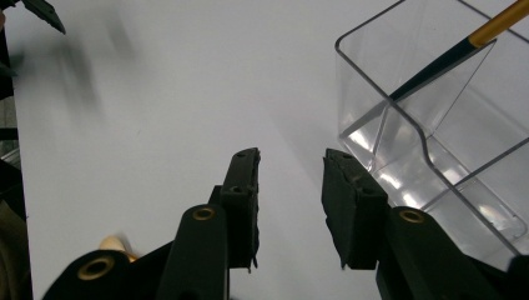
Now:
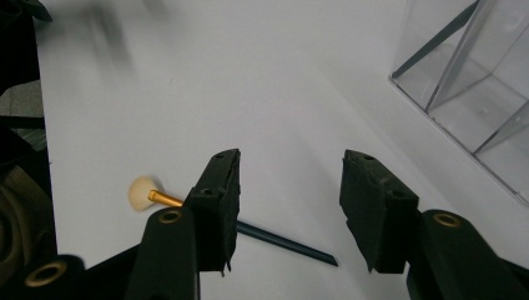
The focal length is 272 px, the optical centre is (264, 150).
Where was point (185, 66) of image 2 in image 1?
[150, 114]
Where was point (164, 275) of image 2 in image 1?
on the gripper
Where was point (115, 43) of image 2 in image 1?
[84, 83]
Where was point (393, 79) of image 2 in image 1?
[341, 139]
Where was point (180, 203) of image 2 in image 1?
hidden
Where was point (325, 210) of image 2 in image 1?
[273, 273]
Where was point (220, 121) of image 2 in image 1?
[182, 177]
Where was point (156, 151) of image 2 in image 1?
[124, 207]
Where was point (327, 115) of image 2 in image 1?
[280, 173]
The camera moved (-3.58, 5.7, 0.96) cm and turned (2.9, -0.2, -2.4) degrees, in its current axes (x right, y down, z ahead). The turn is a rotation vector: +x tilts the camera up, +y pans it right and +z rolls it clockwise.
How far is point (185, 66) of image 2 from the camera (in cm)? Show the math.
Match in image 1: (150, 114)
Lens distortion: small
Without the rotation = (150, 114) rotated by (-2.9, 0.2, 2.4) degrees = (153, 123)
Disparity in y = 123 - 66 = 57 px
Pixels from centre = 123 - 150 = -27 px
Depth = (focal length × move down - pixels from centre × move ahead) / disparity = (272 × 5.7 - (-27) × 0.96) / 57 = (1550.4 - (-25.92)) / 57 = 1576.32 / 57 = 27.7 cm
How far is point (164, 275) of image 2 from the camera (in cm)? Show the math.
Match in image 1: it moves with the camera, so can't triangulate
Depth ≈ 5.1 cm
